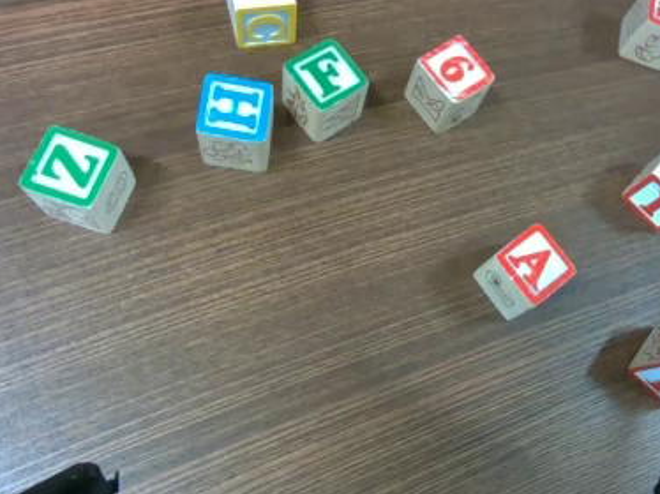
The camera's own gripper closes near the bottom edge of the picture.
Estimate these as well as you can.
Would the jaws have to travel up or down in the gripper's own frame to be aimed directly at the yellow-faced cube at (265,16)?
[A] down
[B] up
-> B
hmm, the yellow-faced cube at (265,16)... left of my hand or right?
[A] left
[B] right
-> A
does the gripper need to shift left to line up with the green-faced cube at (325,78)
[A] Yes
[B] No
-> A
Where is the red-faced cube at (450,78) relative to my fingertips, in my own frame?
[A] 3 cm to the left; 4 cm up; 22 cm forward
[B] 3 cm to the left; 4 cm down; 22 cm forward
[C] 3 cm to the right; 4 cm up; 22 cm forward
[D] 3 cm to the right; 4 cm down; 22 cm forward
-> C
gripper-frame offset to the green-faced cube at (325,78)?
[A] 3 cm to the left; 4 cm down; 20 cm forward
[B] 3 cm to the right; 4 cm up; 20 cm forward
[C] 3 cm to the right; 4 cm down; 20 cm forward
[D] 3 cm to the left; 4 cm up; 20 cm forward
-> D
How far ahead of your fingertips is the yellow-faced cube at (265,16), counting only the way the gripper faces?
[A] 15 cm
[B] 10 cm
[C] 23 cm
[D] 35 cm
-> C
